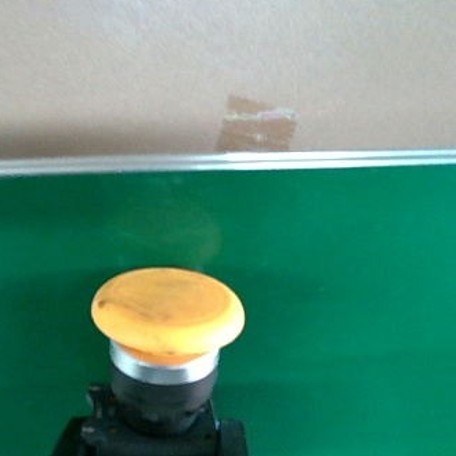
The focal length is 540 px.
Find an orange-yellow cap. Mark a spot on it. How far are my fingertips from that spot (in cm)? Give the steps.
Where the fingertips would meet: at (158, 452), depth ≈ 16.4 cm
Orange-yellow cap: at (167, 317), depth ≈ 13.2 cm
Forward = object depth - fingertip depth = 13.2 - 16.4 = -3.2 cm
Right of the fingertips ≈ 0.4 cm
Down from the fingertips ≈ -4.5 cm
Total distance = √(forward² + right² + down²) = √((-3.2)² + 0.4² + (-4.5)²) = 5.5 cm
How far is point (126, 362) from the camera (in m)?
0.133
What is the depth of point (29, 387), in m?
0.169
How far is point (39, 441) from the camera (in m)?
0.175
